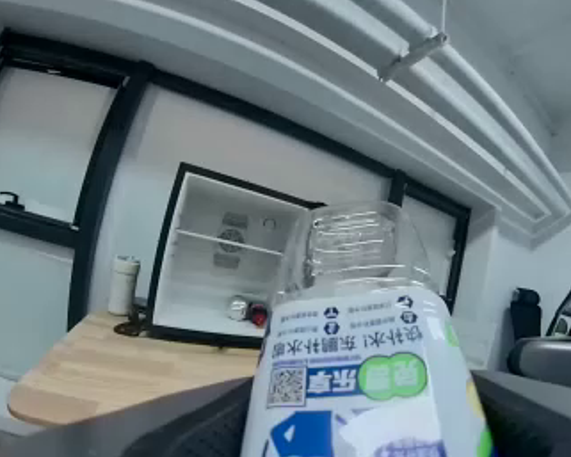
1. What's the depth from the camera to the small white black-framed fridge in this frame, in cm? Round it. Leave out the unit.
97
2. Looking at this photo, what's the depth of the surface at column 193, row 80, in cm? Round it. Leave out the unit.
134
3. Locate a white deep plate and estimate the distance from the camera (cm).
White deep plate not found.
